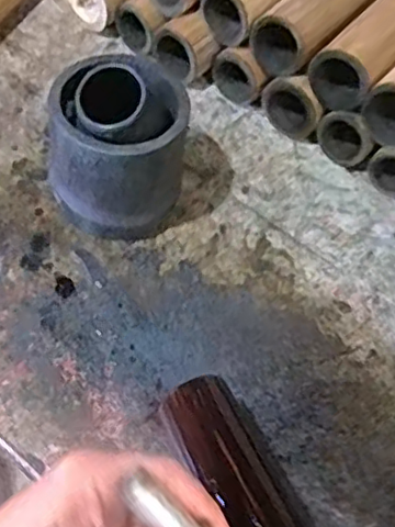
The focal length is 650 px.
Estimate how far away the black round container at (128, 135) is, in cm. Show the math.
Opposite edges: (118, 53), (118, 239)
True size ≈ 14.7 cm
Apparent size = 239 - 53 = 186 px
Distance from the camera = focal length · true size / apparent size = 650 · 14.7 / 186 = 51.4 cm
